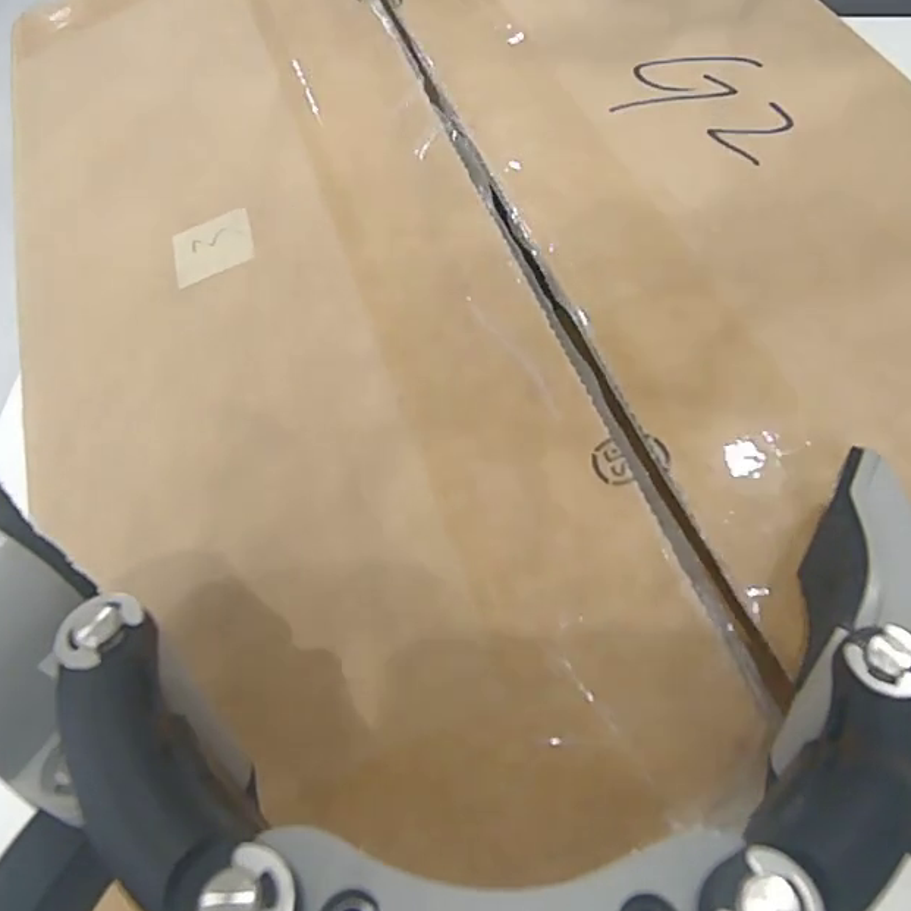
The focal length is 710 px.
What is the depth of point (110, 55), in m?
0.22
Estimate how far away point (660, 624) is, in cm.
11.4
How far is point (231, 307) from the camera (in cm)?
15.8
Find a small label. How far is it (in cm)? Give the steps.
Pixel: (217, 244)
Edges: (174, 263), (250, 231)
Apparent span = sqrt((250 - 174)^2 + (263 - 231)^2) = 82 px
Actual span ≈ 2.0 cm
Depth = focal length * actual span / apparent span = 710 * 2.0 / 82 = 17.3 cm
